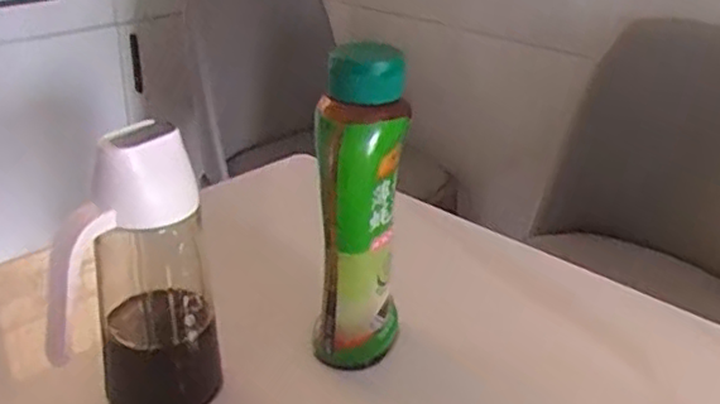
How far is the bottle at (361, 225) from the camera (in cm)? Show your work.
Edges: (363, 42), (361, 368)
True span ~ 24.2 cm
Span in pixels = sqrt((363 - 361)**2 + (368 - 42)**2) = 326 px
Focal length ~ 730 px
Distance = focal length * true span / span in pixels = 730 * 24.2 / 326 = 54.2 cm
